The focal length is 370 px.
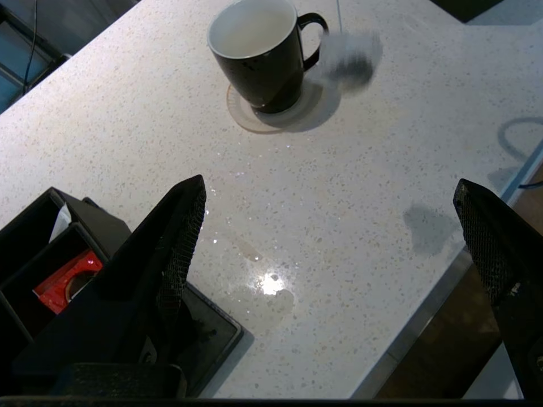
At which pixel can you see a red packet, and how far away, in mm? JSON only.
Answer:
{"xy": [65, 277], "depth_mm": 321}

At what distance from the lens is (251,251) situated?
0.362m

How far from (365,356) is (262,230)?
5.93 inches

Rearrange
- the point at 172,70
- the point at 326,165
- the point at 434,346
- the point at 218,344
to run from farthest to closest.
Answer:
the point at 434,346 → the point at 172,70 → the point at 326,165 → the point at 218,344

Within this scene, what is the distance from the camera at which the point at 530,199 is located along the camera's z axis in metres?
1.099

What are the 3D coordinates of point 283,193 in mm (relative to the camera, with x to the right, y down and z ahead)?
(13, -10, 381)

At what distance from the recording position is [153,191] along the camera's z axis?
0.425 metres

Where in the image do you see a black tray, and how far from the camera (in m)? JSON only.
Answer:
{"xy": [210, 333], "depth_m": 0.331}

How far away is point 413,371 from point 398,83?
0.877 m

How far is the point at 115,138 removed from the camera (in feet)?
1.570

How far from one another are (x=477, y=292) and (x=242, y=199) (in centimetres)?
93.4

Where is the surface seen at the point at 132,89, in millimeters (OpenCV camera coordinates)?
(-186, -153, 512)

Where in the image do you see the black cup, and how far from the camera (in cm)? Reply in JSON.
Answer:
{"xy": [257, 51], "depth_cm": 36.0}

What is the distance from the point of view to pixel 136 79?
519 mm

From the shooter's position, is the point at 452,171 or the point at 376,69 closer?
the point at 452,171

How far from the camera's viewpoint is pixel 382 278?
31.6cm

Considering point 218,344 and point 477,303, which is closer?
point 218,344

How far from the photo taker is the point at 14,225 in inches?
12.40

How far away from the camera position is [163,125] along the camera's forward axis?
46.8 cm

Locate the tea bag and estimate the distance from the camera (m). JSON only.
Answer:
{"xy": [347, 53], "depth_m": 0.443}

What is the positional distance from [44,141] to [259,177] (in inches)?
12.20
